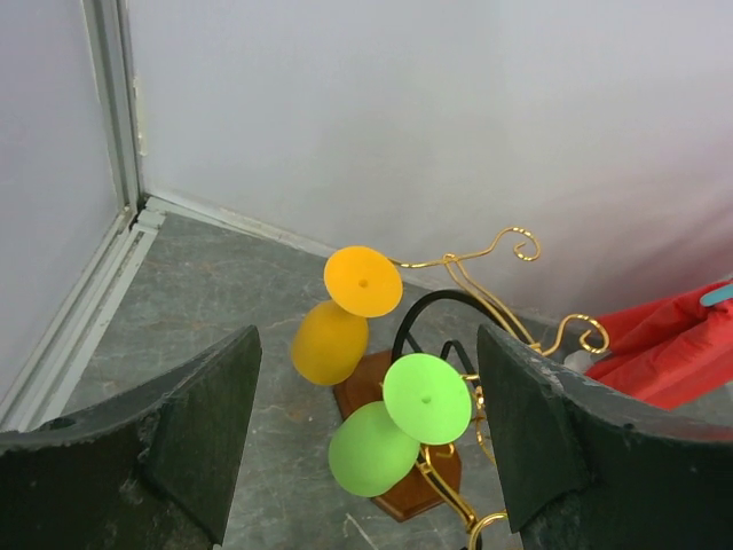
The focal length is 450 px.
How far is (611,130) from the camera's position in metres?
0.51

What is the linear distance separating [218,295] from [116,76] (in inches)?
11.87

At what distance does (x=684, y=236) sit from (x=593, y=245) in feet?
0.39

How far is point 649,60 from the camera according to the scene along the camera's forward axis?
44.7 centimetres

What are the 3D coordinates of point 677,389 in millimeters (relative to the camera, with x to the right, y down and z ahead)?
(407, 154, 591)

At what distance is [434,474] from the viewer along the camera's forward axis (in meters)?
0.54

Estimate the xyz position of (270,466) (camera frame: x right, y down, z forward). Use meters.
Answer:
(-0.124, 0.233, 0.538)

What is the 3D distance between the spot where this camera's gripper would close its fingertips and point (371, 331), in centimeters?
54.7

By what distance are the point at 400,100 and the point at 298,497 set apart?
0.48 m

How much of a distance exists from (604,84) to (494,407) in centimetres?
47.1

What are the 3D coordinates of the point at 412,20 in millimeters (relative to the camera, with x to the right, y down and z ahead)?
(40, -259, 452)

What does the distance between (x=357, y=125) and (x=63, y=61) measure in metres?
0.32

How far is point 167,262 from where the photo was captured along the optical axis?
0.64 metres

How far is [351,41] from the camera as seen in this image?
47.8 cm

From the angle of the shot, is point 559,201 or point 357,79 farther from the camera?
point 559,201

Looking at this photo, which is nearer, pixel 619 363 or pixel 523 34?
pixel 523 34

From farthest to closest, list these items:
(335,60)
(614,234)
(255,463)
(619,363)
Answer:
(614,234), (619,363), (255,463), (335,60)

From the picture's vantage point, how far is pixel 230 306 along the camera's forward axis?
2.096 feet

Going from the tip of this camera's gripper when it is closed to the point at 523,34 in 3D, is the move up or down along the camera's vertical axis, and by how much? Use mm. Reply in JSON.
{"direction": "up", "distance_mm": 260}

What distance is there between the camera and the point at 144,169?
26.41 inches

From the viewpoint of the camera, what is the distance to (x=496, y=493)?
61.2 centimetres

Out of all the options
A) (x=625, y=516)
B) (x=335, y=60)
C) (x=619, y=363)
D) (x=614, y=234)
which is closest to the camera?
(x=625, y=516)

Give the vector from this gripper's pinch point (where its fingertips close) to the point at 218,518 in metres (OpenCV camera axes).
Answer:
(-0.035, 0.040, -0.042)

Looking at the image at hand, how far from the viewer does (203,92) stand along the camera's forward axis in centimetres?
55.4

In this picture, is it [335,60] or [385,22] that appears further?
[335,60]

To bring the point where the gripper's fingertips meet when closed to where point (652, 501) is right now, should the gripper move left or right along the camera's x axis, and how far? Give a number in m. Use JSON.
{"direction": "right", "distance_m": 0.039}

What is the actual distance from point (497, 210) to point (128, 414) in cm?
60.2
